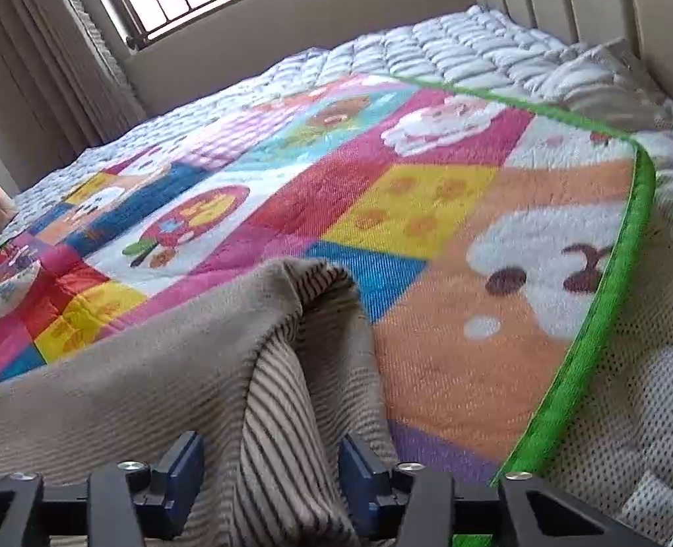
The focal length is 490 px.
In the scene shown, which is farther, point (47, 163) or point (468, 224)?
point (47, 163)

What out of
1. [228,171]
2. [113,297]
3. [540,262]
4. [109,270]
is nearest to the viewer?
[540,262]

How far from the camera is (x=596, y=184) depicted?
252mm

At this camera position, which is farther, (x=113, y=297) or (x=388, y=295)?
(x=113, y=297)

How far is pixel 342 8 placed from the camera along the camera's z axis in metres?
1.920

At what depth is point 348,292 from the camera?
0.224 m

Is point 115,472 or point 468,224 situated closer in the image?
point 115,472

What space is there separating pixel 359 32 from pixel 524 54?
1.597m

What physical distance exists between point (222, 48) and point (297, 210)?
1988 millimetres

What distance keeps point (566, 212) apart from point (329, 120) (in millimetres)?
397

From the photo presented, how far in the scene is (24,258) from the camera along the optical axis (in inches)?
26.30

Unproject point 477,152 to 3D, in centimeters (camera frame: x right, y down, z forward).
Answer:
(10.6, -9.1, 35.1)

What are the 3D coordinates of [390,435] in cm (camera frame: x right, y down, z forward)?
(2.2, 6.1, 18.1)

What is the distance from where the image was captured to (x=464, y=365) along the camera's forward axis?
7.86 inches

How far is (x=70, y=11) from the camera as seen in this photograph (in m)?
1.821

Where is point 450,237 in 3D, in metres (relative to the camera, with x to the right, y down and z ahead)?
(0.067, -0.022, 0.287)

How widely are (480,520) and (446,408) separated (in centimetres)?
10.0

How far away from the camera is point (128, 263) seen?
0.448 meters

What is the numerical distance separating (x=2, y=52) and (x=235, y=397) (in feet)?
8.838

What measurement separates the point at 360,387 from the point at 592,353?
0.304 ft

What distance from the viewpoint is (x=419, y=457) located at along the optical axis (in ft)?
0.555

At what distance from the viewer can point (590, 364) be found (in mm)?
169

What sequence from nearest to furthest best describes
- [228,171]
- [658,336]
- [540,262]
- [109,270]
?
1. [658,336]
2. [540,262]
3. [109,270]
4. [228,171]
